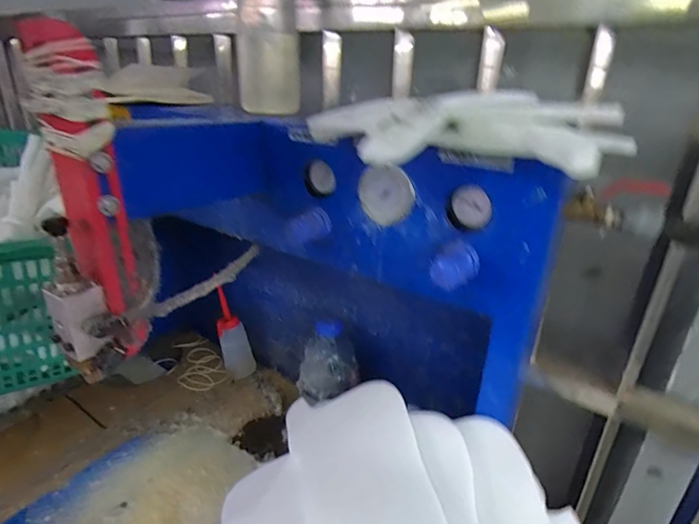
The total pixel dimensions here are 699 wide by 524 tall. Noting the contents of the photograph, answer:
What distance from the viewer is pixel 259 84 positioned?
0.586 meters

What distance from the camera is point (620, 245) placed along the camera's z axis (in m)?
0.551

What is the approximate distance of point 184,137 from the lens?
15.48 inches

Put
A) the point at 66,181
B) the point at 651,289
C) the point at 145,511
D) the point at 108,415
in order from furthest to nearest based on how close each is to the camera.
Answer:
the point at 108,415
the point at 145,511
the point at 651,289
the point at 66,181

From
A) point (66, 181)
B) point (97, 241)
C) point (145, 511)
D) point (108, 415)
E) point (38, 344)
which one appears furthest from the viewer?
point (108, 415)

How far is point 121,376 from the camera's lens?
2.412 feet

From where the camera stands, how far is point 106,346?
377mm

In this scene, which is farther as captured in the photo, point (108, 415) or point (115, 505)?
point (108, 415)

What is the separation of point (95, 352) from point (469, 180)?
369 mm

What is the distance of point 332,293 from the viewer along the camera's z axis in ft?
2.057

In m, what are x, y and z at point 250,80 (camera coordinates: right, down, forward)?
(-0.137, -0.250, 0.576)

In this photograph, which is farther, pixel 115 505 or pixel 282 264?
pixel 282 264

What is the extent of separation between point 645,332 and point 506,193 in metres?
0.230

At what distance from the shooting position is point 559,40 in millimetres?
544

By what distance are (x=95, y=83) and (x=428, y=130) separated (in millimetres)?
253

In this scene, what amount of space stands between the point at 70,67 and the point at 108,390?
0.570 meters

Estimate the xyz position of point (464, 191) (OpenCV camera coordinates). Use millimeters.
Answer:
(102, -62, 371)

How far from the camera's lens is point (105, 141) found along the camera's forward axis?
32.3cm

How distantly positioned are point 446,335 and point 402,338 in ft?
0.207

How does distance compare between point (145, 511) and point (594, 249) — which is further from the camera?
point (594, 249)

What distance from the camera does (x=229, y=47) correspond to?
0.588 meters

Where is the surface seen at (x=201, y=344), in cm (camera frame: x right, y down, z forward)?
(-28.9, 16.1, 81.5)

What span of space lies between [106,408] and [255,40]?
0.588 meters
